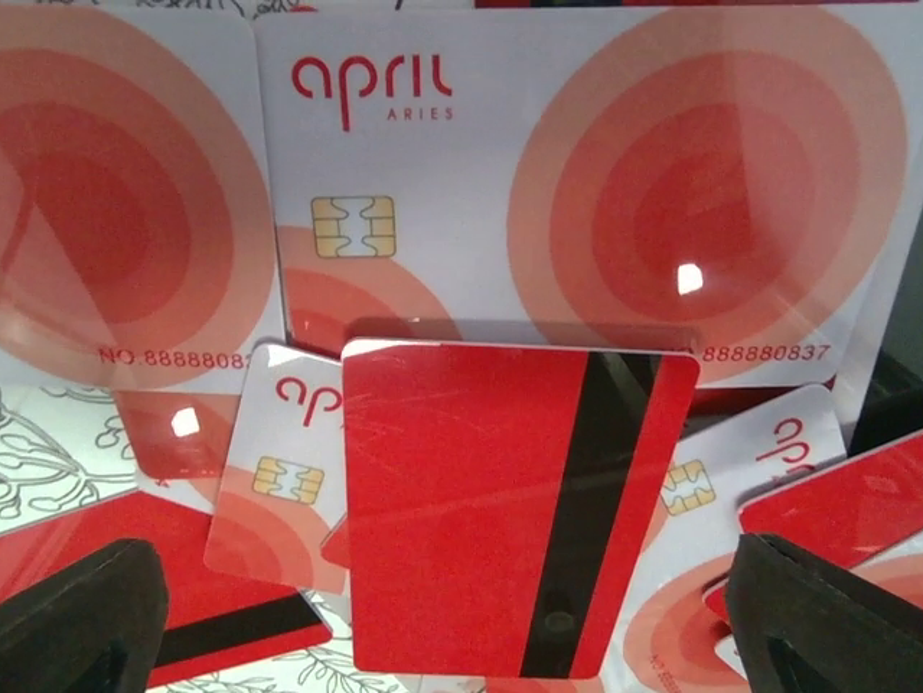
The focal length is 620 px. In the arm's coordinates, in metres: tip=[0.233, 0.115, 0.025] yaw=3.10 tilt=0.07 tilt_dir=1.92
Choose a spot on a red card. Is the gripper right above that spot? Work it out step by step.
Red card: pixel (511, 441)
Where the gripper would land: (450, 501)
Error right in the image ~ 0.010 m
Error up in the image ~ 0.012 m
Image right, in the arm's axes = (cos(yaw), sin(yaw)) = (cos(3.10), sin(3.10)) = (-0.999, 0.042)
Image up, in the arm's axes = (-sin(yaw), cos(yaw)) = (-0.042, -0.999)
Move = error right * image right + error up * image up = 0.010 * (-0.999, 0.042) + 0.012 * (-0.042, -0.999) = (-0.010, -0.012) m
New position = tip + move = (0.233, 0.115) + (-0.010, -0.012) = (0.223, 0.103) m
Length of the move = sqrt((-0.010)**2 + (-0.012)**2) = 0.016 m
Lined up (within 0.02 m)? 0.016 < 0.02, so yes
